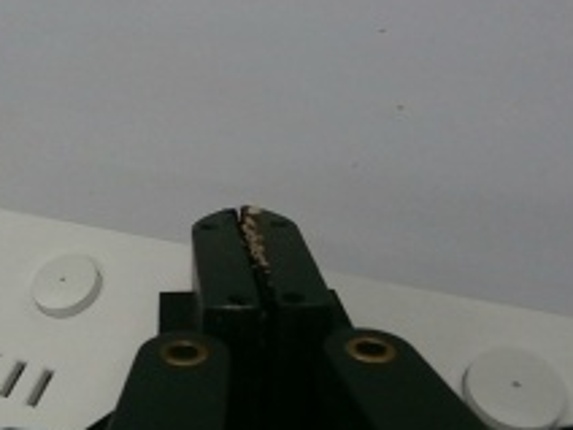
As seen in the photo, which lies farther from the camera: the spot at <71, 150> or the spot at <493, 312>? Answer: The spot at <71, 150> is further away.
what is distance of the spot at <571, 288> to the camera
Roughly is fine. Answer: I'd say 151 millimetres.
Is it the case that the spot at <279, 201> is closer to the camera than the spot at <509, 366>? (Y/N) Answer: N
